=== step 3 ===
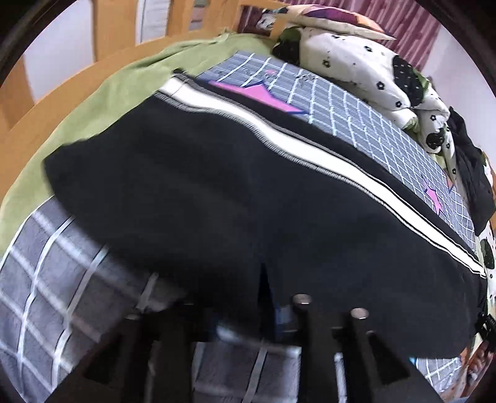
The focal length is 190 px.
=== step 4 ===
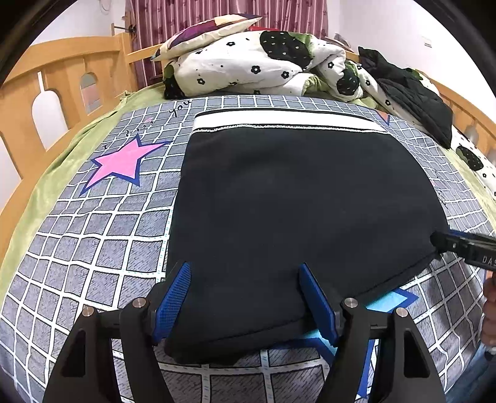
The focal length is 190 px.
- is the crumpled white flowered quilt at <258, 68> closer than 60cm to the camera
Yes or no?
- Yes.
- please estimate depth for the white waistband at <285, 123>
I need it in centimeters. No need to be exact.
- 23cm.
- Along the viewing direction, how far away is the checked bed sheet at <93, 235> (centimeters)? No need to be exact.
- 17cm.
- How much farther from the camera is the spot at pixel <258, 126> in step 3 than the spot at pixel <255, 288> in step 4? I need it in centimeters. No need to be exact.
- 8cm.
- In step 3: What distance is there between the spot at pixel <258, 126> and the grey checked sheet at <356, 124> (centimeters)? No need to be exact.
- 26cm.
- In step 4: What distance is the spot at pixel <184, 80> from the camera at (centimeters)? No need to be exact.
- 47cm.
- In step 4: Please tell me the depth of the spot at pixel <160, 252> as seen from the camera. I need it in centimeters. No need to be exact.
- 16cm.
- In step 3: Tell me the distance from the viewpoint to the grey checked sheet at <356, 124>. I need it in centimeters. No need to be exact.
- 31cm.
